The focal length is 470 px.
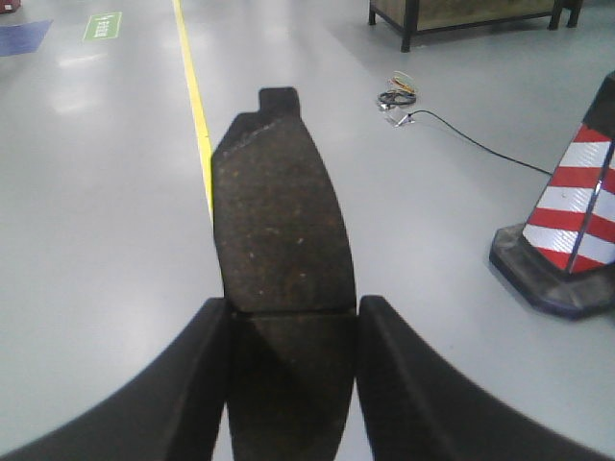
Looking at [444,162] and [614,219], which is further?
[444,162]

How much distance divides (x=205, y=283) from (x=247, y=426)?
1367mm

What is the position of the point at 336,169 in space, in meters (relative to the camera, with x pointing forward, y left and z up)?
(1.970, -0.170, 0.178)

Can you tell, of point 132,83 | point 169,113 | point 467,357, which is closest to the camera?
point 467,357

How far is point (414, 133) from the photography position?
2178 millimetres

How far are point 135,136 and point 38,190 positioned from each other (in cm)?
50.4

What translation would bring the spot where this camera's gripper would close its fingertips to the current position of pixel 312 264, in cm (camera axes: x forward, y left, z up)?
(0.6, -0.4, 1.6)

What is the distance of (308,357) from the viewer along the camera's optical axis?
0.134 m

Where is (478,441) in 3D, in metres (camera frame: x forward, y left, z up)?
(0.066, -0.025, -0.031)

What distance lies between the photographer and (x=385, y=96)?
8.071ft

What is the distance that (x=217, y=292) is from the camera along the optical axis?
145.1 cm

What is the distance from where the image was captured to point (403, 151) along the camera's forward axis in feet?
6.761

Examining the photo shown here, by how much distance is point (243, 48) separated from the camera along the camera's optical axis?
3176mm

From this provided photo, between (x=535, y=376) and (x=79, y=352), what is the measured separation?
3.891 feet

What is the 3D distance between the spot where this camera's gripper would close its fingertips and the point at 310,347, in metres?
0.013

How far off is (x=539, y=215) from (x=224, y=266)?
1455mm

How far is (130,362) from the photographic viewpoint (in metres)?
1.270

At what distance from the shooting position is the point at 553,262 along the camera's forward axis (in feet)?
4.466

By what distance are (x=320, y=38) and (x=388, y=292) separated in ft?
7.620

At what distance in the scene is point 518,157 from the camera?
195.8 centimetres

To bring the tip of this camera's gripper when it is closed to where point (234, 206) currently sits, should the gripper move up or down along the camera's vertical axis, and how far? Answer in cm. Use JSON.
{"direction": "up", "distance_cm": 3.2}

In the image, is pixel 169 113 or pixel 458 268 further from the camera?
pixel 169 113

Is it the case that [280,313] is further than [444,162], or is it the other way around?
[444,162]

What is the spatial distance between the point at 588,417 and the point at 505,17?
8.745 feet

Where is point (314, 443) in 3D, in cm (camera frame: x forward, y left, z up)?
(16.2, -0.6, -7.8)

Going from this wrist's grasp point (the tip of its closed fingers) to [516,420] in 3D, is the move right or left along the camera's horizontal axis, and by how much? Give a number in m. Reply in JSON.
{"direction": "right", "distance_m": 0.033}

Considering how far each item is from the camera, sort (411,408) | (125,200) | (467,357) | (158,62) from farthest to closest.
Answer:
1. (158,62)
2. (125,200)
3. (467,357)
4. (411,408)
